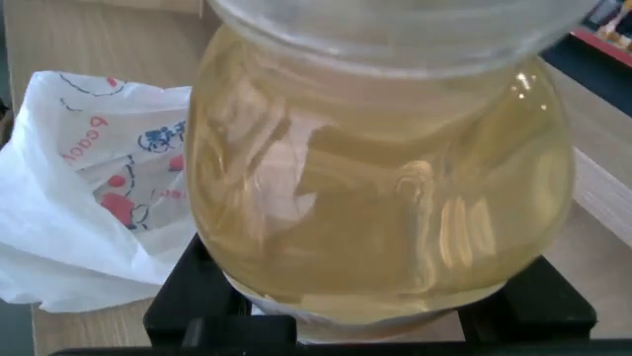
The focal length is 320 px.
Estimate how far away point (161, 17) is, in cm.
67.9
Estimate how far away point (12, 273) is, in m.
0.260
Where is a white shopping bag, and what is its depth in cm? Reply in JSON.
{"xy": [97, 227], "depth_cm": 26.8}
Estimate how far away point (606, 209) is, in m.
0.208
